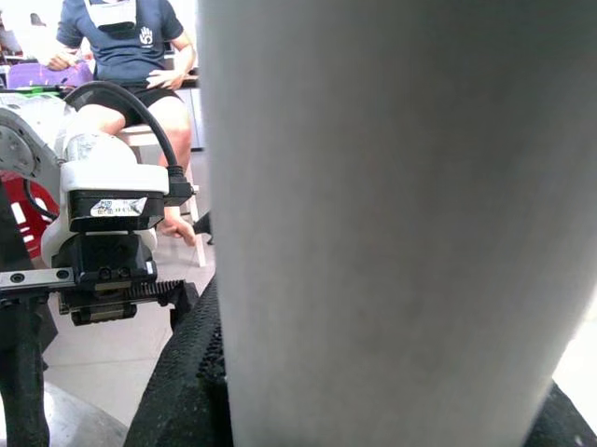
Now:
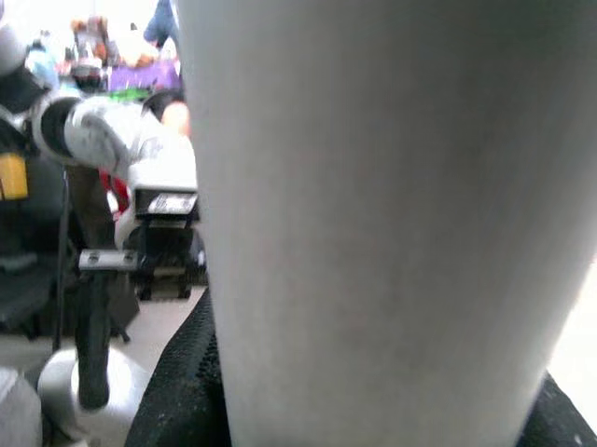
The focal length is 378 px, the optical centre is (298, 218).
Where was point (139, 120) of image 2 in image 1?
[62, 118]
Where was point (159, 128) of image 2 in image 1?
[83, 128]
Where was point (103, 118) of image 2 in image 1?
[16, 114]
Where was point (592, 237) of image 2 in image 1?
out of view
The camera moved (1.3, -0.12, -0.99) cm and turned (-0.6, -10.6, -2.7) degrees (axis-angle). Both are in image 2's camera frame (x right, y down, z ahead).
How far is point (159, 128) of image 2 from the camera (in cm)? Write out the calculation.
Same point in image 1: (83, 128)
Lens distortion: small
Without the rotation = (83, 128) rotated by (0.6, 10.6, 2.7) degrees = (171, 123)
Disparity in x = 171 - 159 = 12 px
Pixels from centre = 171 - 298 = -127 px
Depth = (focal length * move right - pixels from centre * move ahead) / disparity = (378 * 1.3 - (-127) * (-0.99)) / 12 = (491.4 - 125.73) / 12 = 365.67 / 12 = 30.5 cm
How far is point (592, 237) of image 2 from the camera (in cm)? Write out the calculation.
Same point in image 1: out of view, so can't triangulate
Depth by eye: about 4.9 cm
